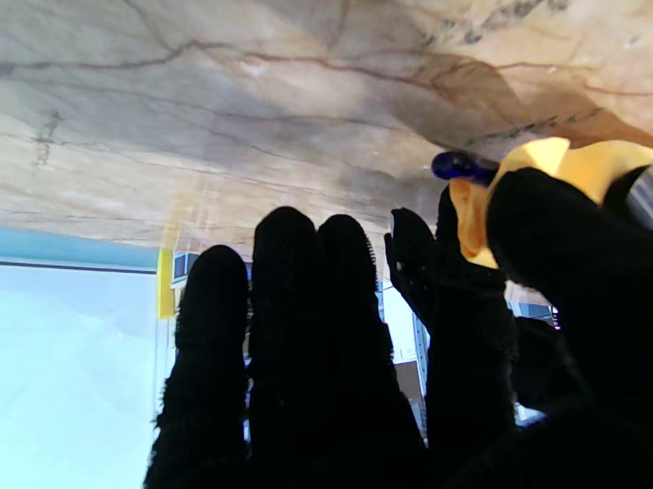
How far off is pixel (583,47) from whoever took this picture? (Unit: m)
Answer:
Depth: 0.089m.
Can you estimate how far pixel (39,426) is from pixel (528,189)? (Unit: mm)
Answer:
Approximately 365mm.
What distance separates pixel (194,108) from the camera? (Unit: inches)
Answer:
It's 5.1in away.
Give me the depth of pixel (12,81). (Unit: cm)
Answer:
Around 12.4cm.
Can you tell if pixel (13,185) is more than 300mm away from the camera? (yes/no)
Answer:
No.
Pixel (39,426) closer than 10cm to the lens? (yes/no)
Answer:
No.
